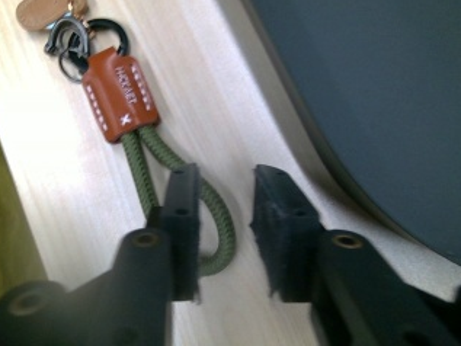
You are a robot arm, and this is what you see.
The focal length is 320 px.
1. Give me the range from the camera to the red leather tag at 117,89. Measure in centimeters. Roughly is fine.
About 13 cm.
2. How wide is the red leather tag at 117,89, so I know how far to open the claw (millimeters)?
About 26 mm.
